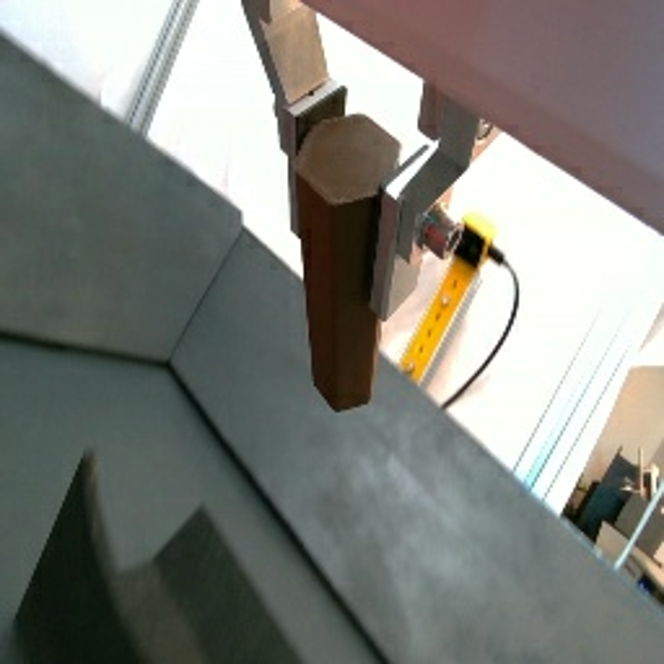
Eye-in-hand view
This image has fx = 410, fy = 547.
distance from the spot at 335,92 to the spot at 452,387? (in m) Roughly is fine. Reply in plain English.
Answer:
The segment joining the spot at 335,92 and the spot at 452,387 has a length of 0.49 meters.
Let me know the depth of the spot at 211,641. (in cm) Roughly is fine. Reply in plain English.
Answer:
From the viewpoint of this photo, the spot at 211,641 is 24 centimeters away.
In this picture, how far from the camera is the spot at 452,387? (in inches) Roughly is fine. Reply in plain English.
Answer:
The estimated depth of the spot at 452,387 from the camera is 22 inches.
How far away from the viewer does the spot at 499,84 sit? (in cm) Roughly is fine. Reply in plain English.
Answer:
In camera coordinates, the spot at 499,84 has a depth of 7 centimeters.
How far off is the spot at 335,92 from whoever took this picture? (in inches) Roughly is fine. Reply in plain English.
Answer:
In this image, the depth of the spot at 335,92 is roughly 5 inches.
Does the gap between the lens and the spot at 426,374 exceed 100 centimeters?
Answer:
no
